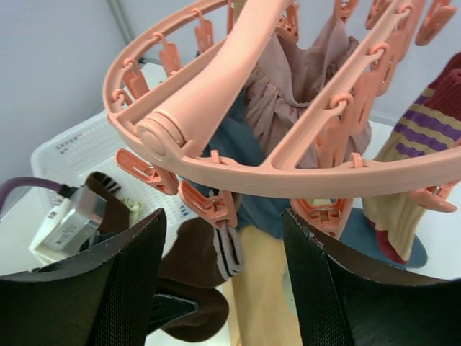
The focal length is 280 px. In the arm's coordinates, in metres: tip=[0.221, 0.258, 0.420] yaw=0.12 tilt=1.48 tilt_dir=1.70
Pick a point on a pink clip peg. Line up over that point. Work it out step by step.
Pink clip peg: at (146, 171)
Spot straight below the gripper: (246, 321)
Gap right in the image: about -0.057 m
Gap up in the image: about 0.046 m
Image right, in the arm's axes = (cos(yaw), sin(yaw)) = (cos(0.12), sin(0.12)) = (0.993, 0.120)
Image up, in the arm's axes = (-sin(yaw), cos(yaw)) = (-0.120, 0.993)
Move = gap right * image right + gap up * image up = -0.057 * (0.993, 0.120) + 0.046 * (-0.120, 0.993) = (-0.062, 0.039) m
New position = tip + move = (0.221, 0.258) + (-0.062, 0.039) = (0.159, 0.297) m
Distance to move = sqrt((-0.062)^2 + 0.039^2) = 0.073 m
Lined up before moving (within 0.02 m)? 0.073 >= 0.02, so no
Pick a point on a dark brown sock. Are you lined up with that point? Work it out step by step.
Dark brown sock: at (199, 326)
Spot straight below the gripper: (246, 321)
Gap right in the image: about -0.050 m
Gap up in the image: about -0.026 m
Image right, in the arm's axes = (cos(yaw), sin(yaw)) = (cos(0.12), sin(0.12)) = (0.993, 0.120)
Image up, in the arm's axes = (-sin(yaw), cos(yaw)) = (-0.120, 0.993)
Move = gap right * image right + gap up * image up = -0.050 * (0.993, 0.120) + (-0.026) * (-0.120, 0.993) = (-0.047, -0.032) m
New position = tip + move = (0.221, 0.258) + (-0.047, -0.032) = (0.174, 0.226) m
Distance to move = sqrt((-0.047)^2 + (-0.032)^2) = 0.057 m
Lined up (within 0.02 m)? 0.057 >= 0.02, so no
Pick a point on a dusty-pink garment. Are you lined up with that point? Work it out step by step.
Dusty-pink garment: at (289, 76)
Spot straight below the gripper: (246, 321)
Gap right in the image: about 0.082 m
Gap up in the image: about 0.291 m
Image right, in the arm's axes = (cos(yaw), sin(yaw)) = (cos(0.12), sin(0.12)) = (0.993, 0.120)
Image up, in the arm's axes = (-sin(yaw), cos(yaw)) = (-0.120, 0.993)
Move = gap right * image right + gap up * image up = 0.082 * (0.993, 0.120) + 0.291 * (-0.120, 0.993) = (0.047, 0.299) m
New position = tip + move = (0.221, 0.258) + (0.047, 0.299) = (0.268, 0.557) m
Distance to move = sqrt(0.047^2 + 0.299^2) = 0.303 m
Lined up (within 0.02 m)? 0.303 >= 0.02, so no
